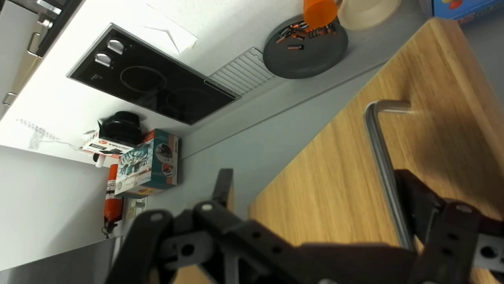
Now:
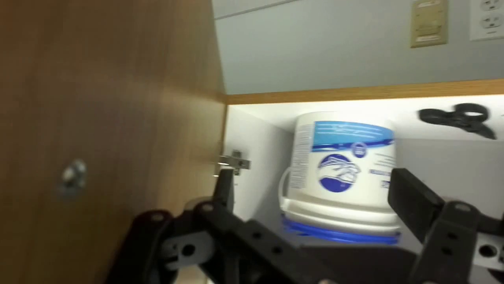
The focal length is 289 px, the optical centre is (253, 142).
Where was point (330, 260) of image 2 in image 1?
on the gripper
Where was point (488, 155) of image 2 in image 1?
out of view
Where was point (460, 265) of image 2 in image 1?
on the gripper
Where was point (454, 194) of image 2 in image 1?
out of view
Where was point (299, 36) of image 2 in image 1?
[311, 132]
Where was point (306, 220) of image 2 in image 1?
out of view
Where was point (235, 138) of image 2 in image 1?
hidden
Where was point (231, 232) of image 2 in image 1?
on the gripper
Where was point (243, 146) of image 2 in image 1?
hidden
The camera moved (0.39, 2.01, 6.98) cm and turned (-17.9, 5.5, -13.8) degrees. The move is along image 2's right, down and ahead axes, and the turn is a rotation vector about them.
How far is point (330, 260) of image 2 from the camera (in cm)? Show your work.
Same point in image 1: it moves with the camera, so can't triangulate
Estimated depth ≈ 8.9 cm
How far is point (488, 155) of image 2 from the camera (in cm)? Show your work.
Same point in image 1: out of view, so can't triangulate
Estimated depth ≈ 53.6 cm
